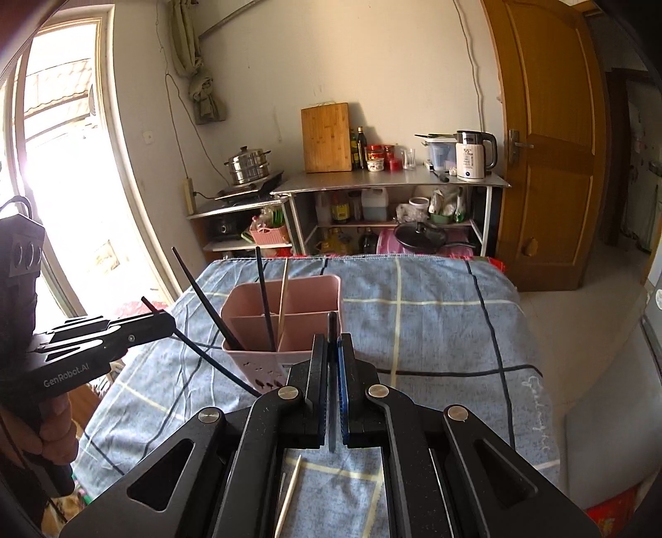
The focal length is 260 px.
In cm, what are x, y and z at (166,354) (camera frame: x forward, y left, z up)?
(42.9, 33.4, -15.6)

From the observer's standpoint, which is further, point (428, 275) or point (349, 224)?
point (349, 224)

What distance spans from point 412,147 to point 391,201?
0.37m

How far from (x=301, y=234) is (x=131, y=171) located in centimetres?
108.8

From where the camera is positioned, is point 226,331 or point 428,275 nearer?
point 226,331

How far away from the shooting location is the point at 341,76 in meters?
1.19

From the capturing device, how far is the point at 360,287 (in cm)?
51.1

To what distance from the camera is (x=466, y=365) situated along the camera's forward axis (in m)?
0.32

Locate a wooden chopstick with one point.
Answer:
(289, 497)

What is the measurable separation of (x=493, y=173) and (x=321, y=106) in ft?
3.50

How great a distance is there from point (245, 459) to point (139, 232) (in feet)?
5.30

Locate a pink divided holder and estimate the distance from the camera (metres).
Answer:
[306,294], 0.330 metres

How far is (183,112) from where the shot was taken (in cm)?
121.6

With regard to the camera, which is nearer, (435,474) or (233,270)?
(435,474)

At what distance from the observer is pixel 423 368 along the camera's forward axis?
1.077 ft

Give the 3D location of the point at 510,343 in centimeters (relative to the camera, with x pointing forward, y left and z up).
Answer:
(31.6, -28.4, -10.2)

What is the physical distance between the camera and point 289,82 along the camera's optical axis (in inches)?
49.96

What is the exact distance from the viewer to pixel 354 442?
0.217 ft

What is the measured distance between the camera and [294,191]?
1.23m
